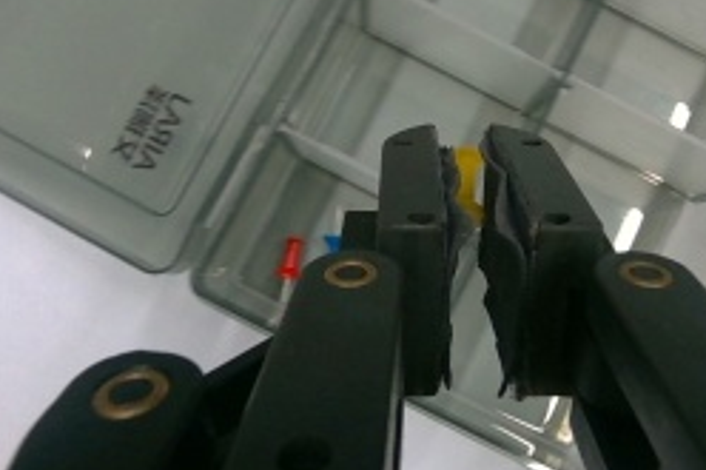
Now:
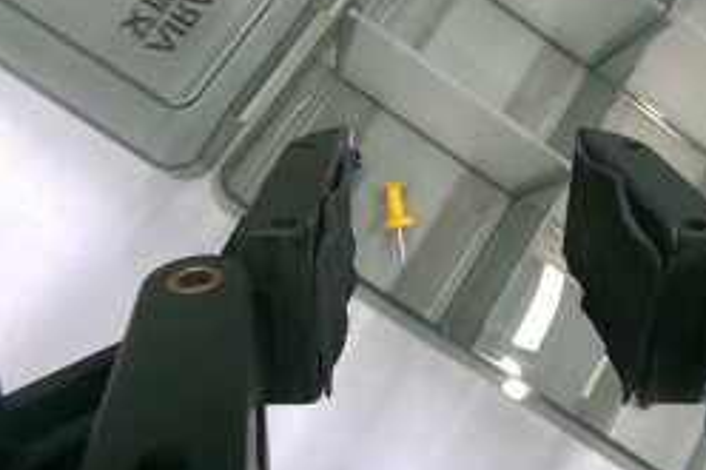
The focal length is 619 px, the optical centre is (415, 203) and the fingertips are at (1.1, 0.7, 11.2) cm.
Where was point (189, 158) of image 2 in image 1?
[170, 261]
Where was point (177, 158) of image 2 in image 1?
[163, 261]
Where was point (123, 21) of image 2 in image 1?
[113, 148]
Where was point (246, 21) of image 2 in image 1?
[209, 134]
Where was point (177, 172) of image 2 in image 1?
[162, 275]
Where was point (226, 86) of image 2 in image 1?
[197, 195]
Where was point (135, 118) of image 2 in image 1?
[129, 229]
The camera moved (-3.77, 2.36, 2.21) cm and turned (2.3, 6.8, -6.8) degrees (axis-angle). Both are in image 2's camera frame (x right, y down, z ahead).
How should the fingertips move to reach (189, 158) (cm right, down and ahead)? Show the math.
Match in image 1: (170, 261)
Lens distortion: small
Corrected for the turn = (170, 261) rotated by (-2.3, -6.8, 6.8) degrees = (72, 254)
Parallax in x = 72 - 189 = -117 px
Pixels from centre = 72 - 415 = -343 px
Depth = (focal length * move right - pixels from centre * move ahead) / parallax = (619 * (-3.77) - (-343) * 2.21) / (-117) = (-2333.63 - (-758.03)) / (-117) = -1575.6 / (-117) = 13.5 cm
Right of the camera = (x - centre x) * depth / focal length = (189 - 415) * 13.5 / 619 = -4.9 cm
Down from the camera = (y - centre y) * depth / focal length = (158 - 203) * 13.5 / 619 = -1.0 cm
Offset = (right, down, depth) - fingertips = (-4.9, -1.0, 13.5) - (1.1, 0.7, 11.2) = (-6.0, -1.7, 2.3) cm
Between the fingers? no
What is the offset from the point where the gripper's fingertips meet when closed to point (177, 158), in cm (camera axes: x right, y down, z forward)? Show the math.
Match in image 1: (163, 261)
Lens distortion: small
Corrected for the turn = (163, 261) rotated by (-2.3, -6.8, 6.8) degrees = (64, 254)
Parallax in x = 64 - 177 = -113 px
Pixels from centre = 64 - 415 = -351 px
Depth = (focal length * move right - pixels from centre * move ahead) / parallax = (619 * (-3.77) - (-351) * 2.21) / (-113) = (-2333.63 - (-775.71)) / (-113) = -1557.92 / (-113) = 13.8 cm
Right of the camera = (x - centre x) * depth / focal length = (177 - 415) * 13.8 / 619 = -5.3 cm
Down from the camera = (y - centre y) * depth / focal length = (158 - 203) * 13.8 / 619 = -1.0 cm
Offset = (right, down, depth) - fingertips = (-5.3, -1.0, 13.8) - (1.1, 0.7, 11.2) = (-6.4, -1.7, 2.6) cm
Between the fingers? no
